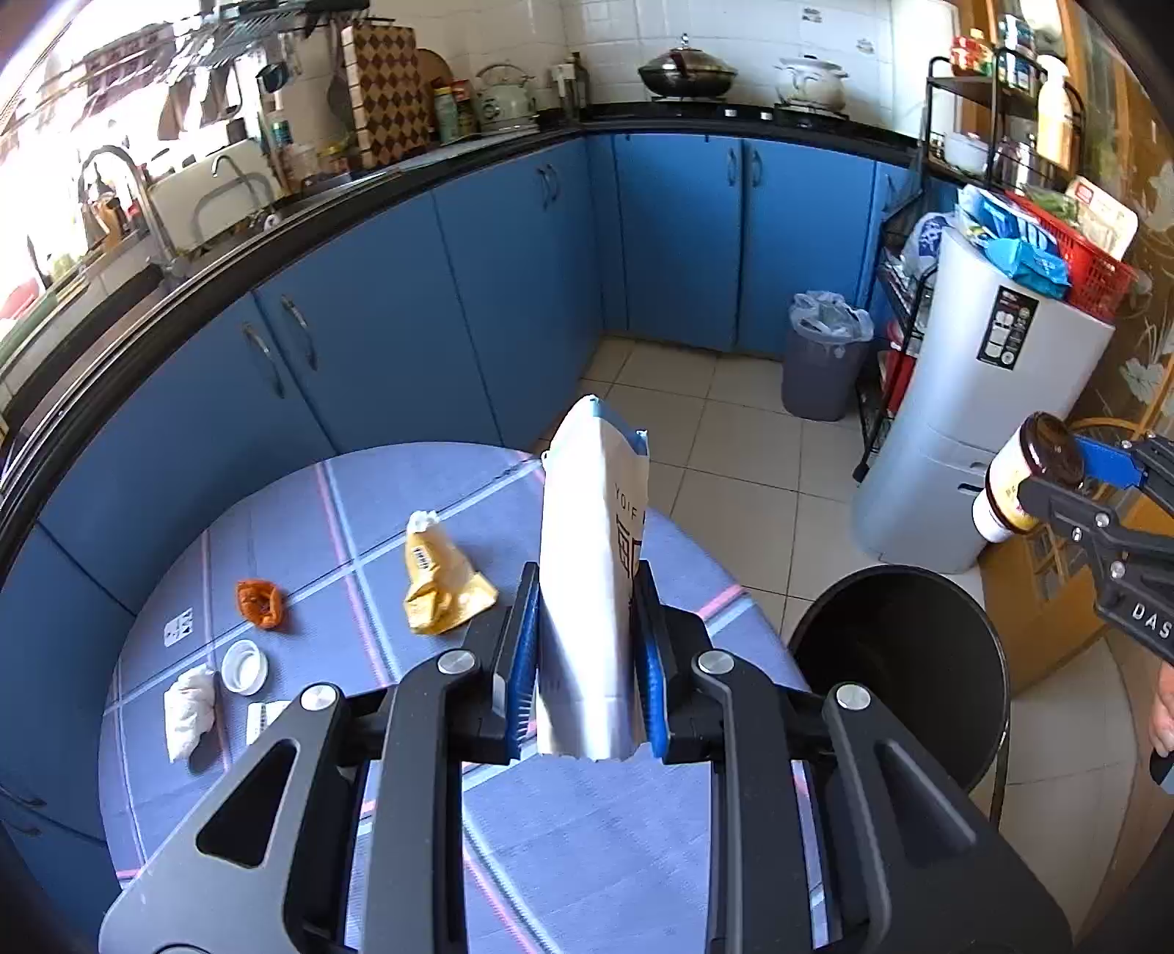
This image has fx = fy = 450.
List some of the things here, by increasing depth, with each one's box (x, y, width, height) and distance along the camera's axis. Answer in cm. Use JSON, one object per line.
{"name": "white plastic lid", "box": [220, 639, 48, 56], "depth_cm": 23.1}
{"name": "orange crumpled peel", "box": [236, 580, 48, 50], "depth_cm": 26.1}
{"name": "yellow crumpled wrapper", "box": [404, 511, 93, 124], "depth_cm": 26.1}
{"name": "gray trash can", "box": [782, 293, 91, 128], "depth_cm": 99.5}

